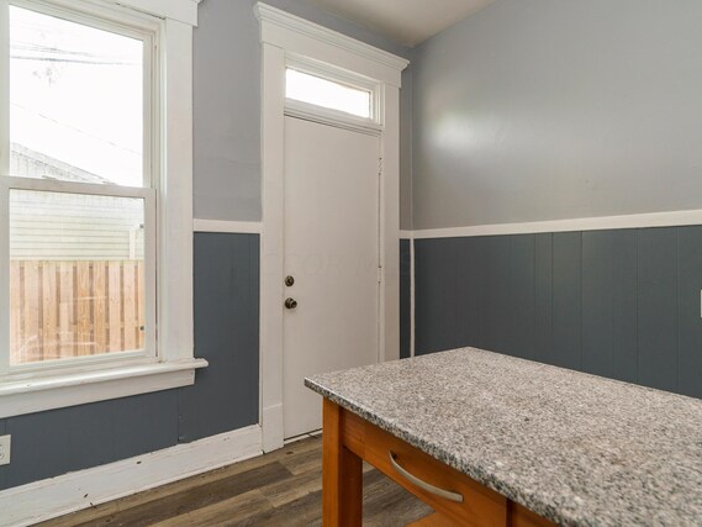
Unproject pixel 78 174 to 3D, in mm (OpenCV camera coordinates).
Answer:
(-1322, -431, 1865)

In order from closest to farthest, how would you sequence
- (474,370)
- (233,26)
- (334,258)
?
1. (474,370)
2. (233,26)
3. (334,258)

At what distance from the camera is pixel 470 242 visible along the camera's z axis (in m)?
2.68

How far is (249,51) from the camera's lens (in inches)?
89.9

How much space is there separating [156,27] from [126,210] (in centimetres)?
96

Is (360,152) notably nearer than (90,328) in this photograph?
No

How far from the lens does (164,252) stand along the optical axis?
204 centimetres

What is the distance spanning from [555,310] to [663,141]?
95cm

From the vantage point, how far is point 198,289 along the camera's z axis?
212 centimetres

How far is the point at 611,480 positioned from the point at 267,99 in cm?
235

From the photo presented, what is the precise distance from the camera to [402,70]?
3065 millimetres

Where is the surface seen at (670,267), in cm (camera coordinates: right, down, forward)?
(144, 2, 184)

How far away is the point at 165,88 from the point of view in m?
2.01

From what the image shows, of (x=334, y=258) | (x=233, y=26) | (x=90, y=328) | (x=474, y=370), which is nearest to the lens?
(x=474, y=370)

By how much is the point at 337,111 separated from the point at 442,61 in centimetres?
88

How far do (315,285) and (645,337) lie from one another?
178cm

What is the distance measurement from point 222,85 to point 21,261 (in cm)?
133

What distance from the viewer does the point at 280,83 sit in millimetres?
2394

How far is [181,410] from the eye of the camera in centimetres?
208

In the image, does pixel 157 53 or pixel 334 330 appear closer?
pixel 157 53

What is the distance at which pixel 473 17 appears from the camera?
266cm

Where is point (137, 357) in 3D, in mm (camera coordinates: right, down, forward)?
(-1101, 483, 1994)

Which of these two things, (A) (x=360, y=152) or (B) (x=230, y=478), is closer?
(B) (x=230, y=478)
